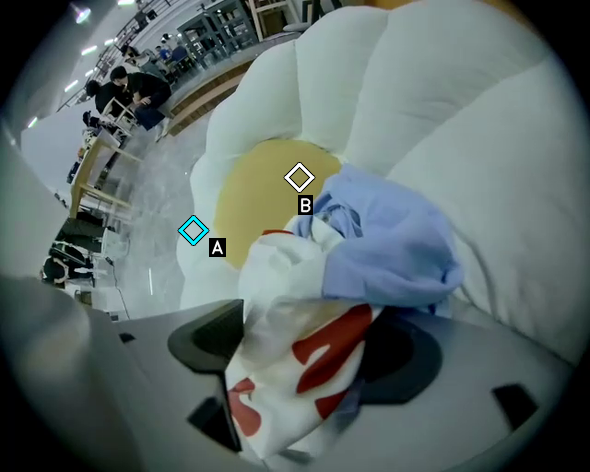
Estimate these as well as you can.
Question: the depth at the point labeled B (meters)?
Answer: roughly 0.30 m

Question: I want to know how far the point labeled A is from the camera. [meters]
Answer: roughly 0.37 m

